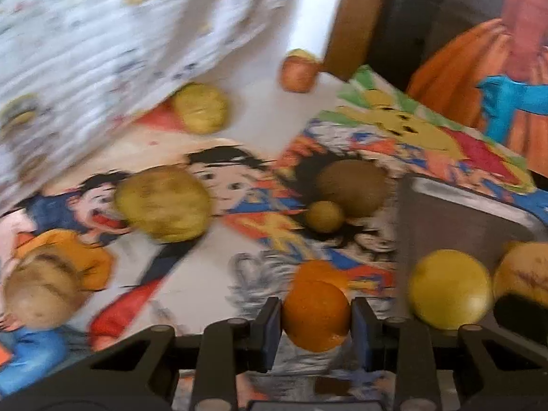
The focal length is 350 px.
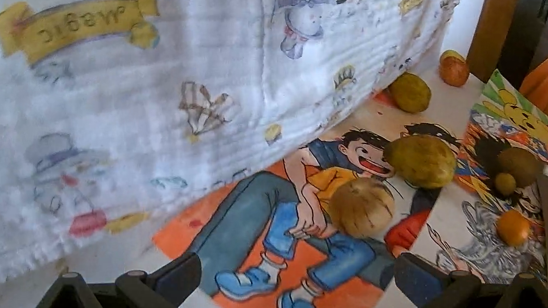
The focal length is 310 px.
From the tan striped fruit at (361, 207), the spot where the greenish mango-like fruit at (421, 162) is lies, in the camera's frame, 70 millimeters to the right, 36 millimeters up and 56 millimeters forward.
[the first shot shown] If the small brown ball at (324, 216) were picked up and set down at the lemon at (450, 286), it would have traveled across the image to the right.
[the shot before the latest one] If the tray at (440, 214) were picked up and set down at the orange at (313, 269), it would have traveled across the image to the left.
